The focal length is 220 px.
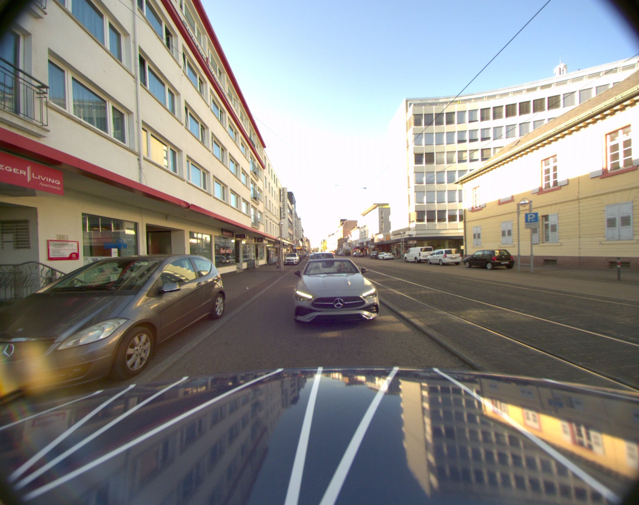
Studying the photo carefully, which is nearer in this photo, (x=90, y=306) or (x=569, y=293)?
(x=90, y=306)

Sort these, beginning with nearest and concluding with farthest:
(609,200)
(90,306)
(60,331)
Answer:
(60,331), (90,306), (609,200)

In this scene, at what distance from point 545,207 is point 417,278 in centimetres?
1221

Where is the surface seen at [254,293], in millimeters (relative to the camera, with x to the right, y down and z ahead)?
(-2853, 1659, 9694)

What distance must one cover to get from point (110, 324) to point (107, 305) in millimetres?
451

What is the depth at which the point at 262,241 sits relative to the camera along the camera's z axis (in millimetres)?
24410

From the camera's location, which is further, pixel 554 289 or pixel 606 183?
pixel 606 183

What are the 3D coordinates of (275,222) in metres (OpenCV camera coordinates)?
(-7.56, -5.46, 37.72)

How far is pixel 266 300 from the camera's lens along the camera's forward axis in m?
8.25

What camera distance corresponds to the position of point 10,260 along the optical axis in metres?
5.16

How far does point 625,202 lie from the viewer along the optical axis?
11902mm

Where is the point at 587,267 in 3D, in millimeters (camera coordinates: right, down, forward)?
(16242, 785, 13662)

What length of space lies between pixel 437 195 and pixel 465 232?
48.4ft

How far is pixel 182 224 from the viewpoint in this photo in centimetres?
1103

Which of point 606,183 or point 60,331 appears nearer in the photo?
point 60,331

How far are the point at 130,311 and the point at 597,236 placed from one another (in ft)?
70.2

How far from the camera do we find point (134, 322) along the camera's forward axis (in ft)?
9.65

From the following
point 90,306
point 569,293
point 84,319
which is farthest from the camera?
point 569,293

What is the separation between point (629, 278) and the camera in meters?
10.5

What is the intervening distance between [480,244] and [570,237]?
7959 mm

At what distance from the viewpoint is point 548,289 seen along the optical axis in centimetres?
894

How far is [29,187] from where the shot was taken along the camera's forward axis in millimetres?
4047

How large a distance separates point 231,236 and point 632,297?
64.5ft
